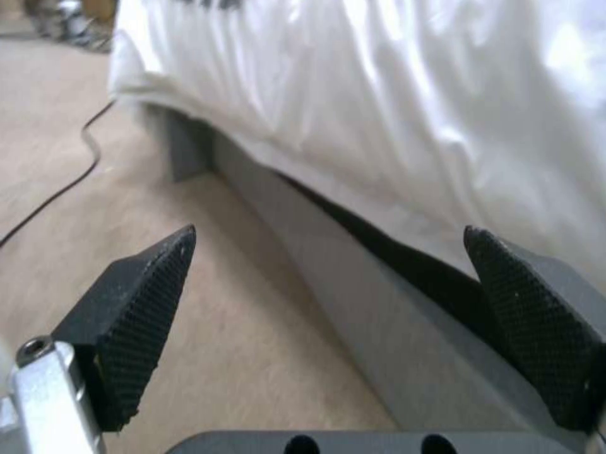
Estimate depth: the spot at pixel (66, 62). Reply in plain English.
The spot at pixel (66, 62) sits about 147.2 cm away.
Which one is closer to the lens, the spot at pixel (35, 21) or the spot at pixel (25, 301), in this image? Reply in plain English.
Going with the spot at pixel (25, 301).
Estimate the distance from the camera to the spot at pixel (110, 169). Reply in plain English.
It's 92.5 cm away.
